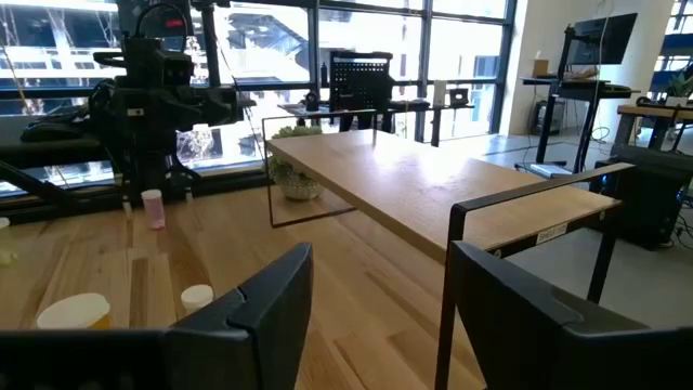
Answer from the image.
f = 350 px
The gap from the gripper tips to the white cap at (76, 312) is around 30.2 cm.
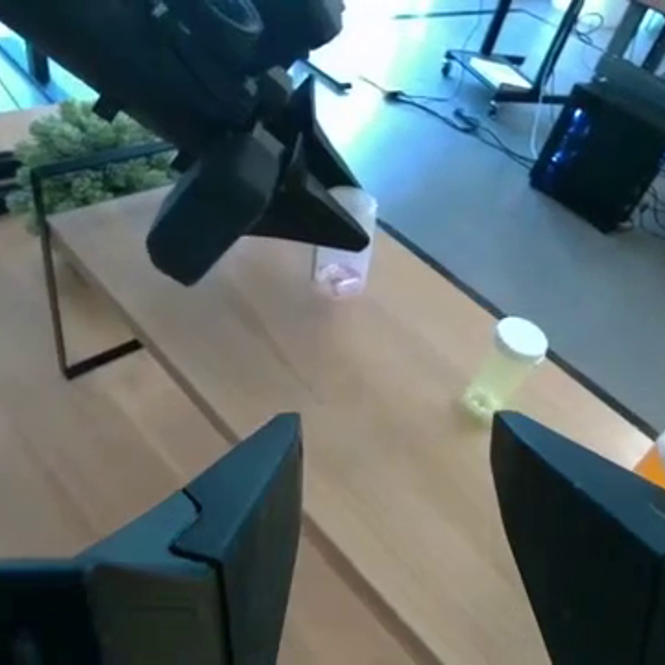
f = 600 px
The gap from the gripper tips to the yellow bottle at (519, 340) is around 19.4 cm.
